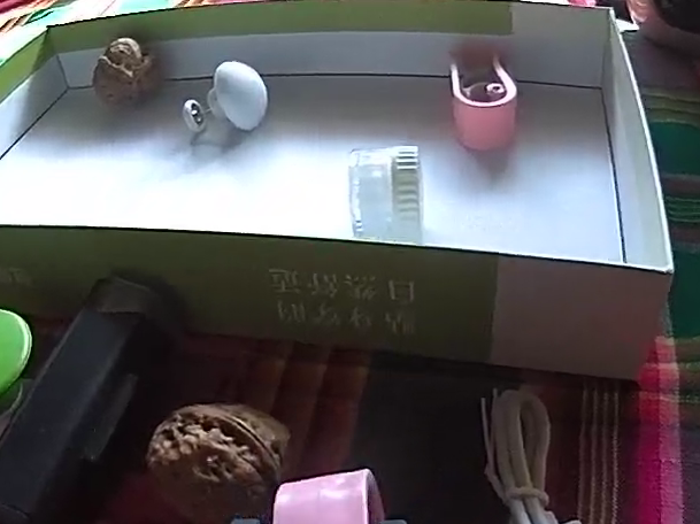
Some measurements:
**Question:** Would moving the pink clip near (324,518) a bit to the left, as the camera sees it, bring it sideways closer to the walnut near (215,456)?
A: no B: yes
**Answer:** B

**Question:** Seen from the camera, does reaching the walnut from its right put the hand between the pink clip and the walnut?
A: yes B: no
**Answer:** A

